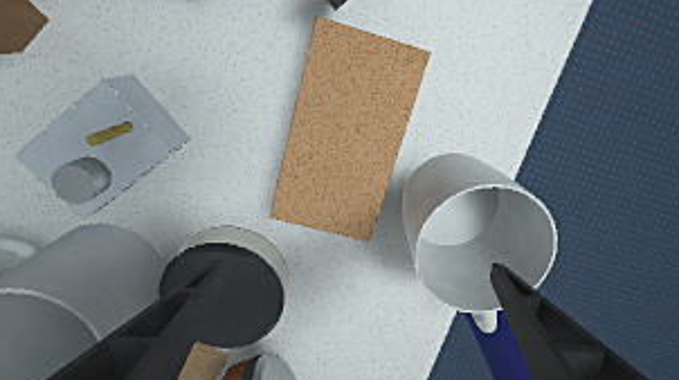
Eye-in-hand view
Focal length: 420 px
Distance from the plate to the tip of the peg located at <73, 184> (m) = 0.018
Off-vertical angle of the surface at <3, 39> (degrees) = 0
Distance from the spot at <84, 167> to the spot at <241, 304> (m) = 0.127
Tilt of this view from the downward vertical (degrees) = 19
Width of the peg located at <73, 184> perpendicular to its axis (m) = 0.023
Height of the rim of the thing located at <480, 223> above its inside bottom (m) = 0.078
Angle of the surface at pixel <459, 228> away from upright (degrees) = 89
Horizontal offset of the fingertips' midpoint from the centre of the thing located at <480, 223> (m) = 0.075
